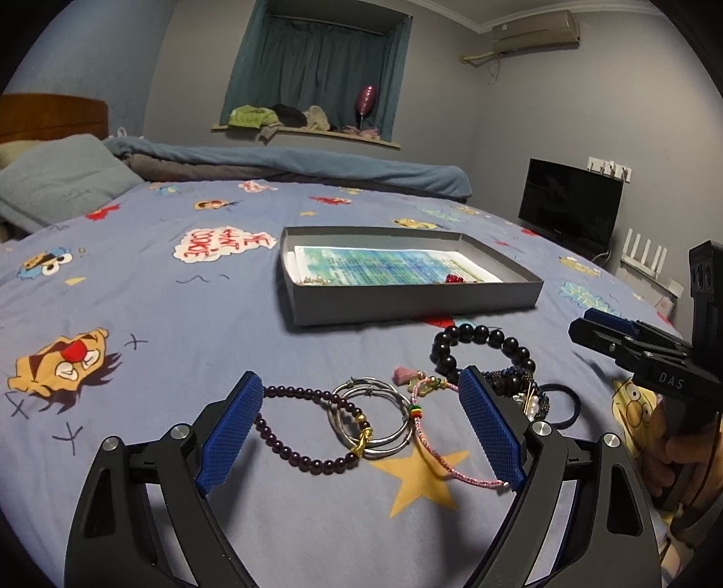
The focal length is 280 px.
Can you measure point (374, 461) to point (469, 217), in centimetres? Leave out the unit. 91.7
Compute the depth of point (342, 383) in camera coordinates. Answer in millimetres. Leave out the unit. 171
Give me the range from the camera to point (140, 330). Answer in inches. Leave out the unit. 6.7
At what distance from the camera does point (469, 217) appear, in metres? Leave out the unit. 0.882
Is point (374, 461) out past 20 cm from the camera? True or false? False
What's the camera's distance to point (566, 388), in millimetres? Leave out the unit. 164
